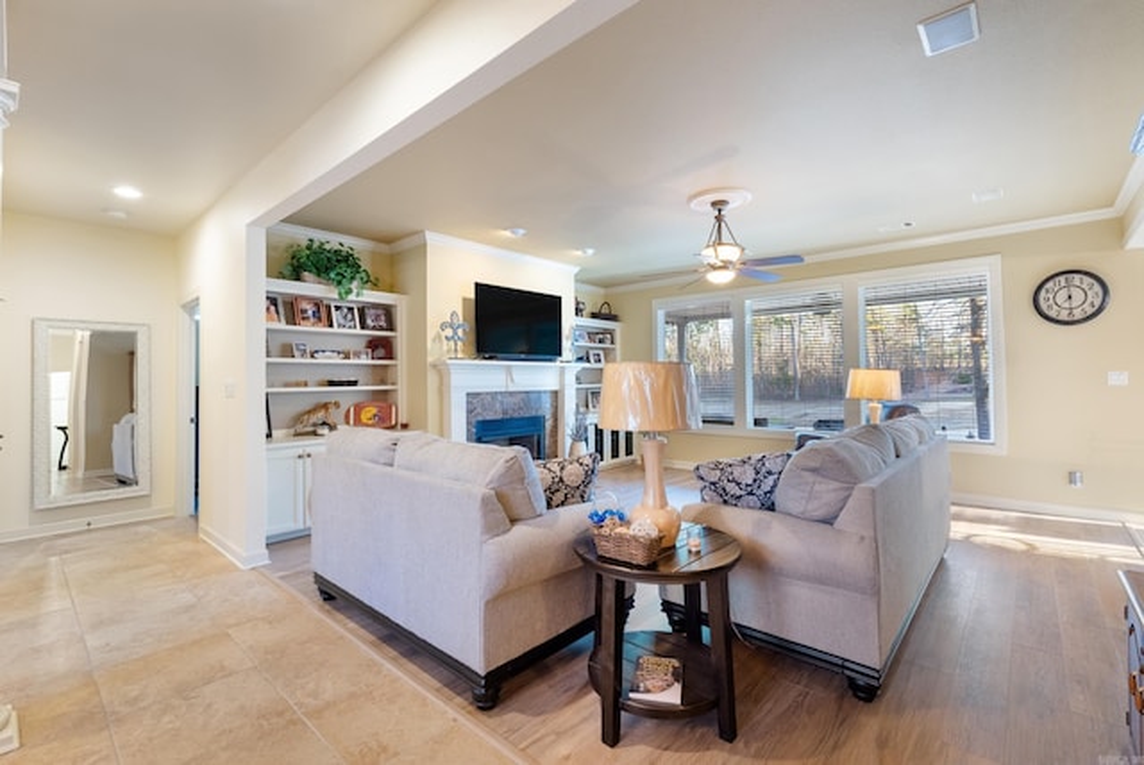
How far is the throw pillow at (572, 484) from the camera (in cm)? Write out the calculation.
Opposite edges: (536, 469), (600, 458)
Actual span ≈ 29.4 cm
Span in pixels = √((600 − 536)² + (469 − 458)²) = 65 px
Focal length ≈ 530 px
Distance from the camera = focal length × actual span / span in pixels = 530 × 29.4 / 65 = 239.7 cm
